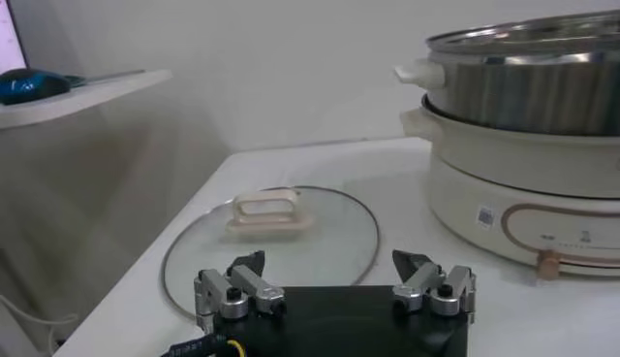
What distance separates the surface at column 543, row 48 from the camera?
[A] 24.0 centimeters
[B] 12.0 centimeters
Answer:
[A]
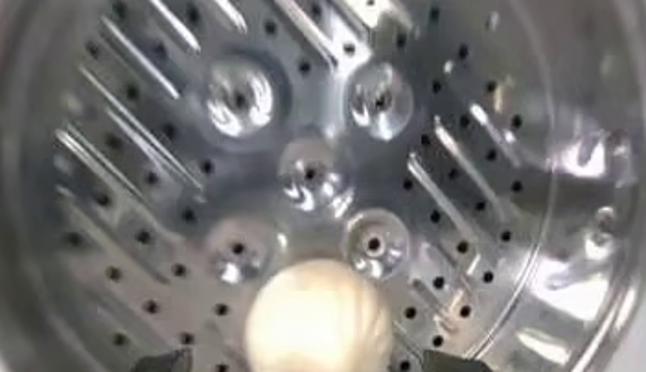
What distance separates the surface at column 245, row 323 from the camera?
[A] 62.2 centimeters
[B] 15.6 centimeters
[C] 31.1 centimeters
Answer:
[C]
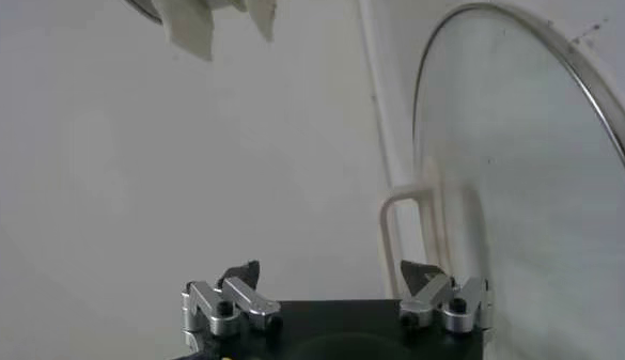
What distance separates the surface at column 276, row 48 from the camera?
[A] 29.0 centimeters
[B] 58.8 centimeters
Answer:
[B]
